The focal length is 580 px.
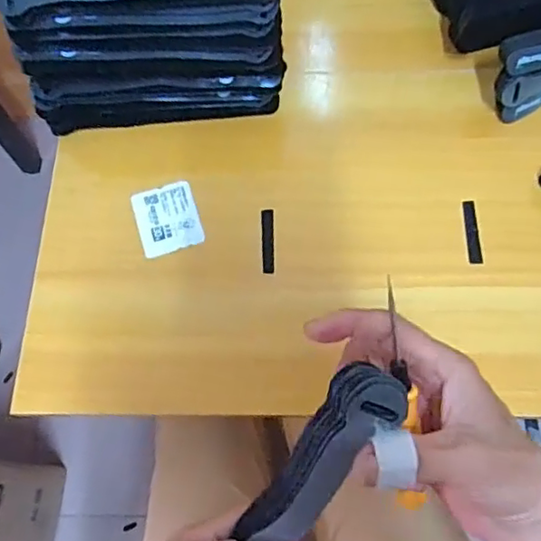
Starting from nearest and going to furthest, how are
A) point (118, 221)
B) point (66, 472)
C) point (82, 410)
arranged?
point (82, 410) → point (118, 221) → point (66, 472)

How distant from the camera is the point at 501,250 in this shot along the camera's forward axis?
0.460 m

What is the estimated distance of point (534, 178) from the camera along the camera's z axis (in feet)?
1.567

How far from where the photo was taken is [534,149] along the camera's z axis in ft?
1.606

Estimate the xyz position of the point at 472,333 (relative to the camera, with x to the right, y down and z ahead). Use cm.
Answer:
(15.6, 4.7, 45.5)

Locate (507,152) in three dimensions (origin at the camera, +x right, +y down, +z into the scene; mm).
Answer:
(201, -100, 490)

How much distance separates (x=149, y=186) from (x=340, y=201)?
6.35 inches

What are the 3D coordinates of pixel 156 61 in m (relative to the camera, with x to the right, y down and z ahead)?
(-0.090, -0.166, 0.449)

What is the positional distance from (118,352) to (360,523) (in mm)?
235

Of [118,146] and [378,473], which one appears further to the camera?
[118,146]

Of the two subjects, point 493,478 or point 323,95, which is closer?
point 493,478

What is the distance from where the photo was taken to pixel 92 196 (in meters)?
0.484

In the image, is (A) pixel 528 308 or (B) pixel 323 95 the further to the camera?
(B) pixel 323 95

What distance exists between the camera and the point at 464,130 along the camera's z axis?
1.624 ft

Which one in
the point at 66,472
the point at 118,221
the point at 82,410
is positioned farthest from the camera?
the point at 66,472

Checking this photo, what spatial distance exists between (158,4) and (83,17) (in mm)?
56

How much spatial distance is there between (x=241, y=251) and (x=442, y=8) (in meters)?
0.299

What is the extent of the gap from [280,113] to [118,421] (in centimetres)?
59.5

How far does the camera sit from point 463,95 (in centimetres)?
50.9

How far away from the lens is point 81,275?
45.4 centimetres

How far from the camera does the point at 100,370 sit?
1.398 feet

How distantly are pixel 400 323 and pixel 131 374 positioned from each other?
22.0 centimetres

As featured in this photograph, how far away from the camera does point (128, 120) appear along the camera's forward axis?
1.622 ft
